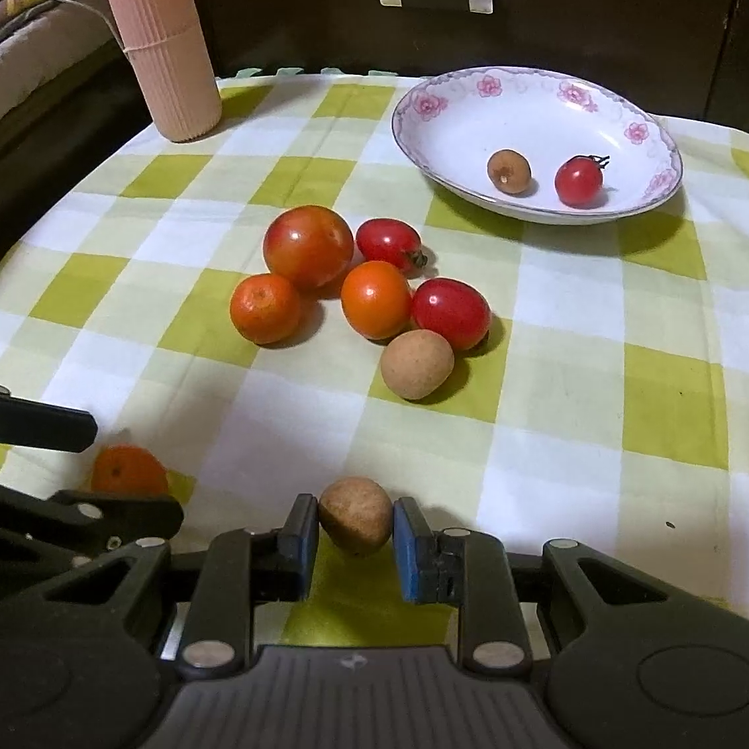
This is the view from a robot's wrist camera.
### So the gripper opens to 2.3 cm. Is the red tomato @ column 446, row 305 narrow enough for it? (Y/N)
N.

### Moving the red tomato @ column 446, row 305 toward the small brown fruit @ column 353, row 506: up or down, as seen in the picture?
Down.

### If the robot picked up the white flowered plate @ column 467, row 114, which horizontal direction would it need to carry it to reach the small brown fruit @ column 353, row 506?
Left.

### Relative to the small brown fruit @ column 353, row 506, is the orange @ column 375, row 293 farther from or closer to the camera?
Farther.

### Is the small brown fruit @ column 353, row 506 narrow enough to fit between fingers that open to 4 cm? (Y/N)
Y.

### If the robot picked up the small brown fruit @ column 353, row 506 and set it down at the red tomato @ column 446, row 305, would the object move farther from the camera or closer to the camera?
Farther.

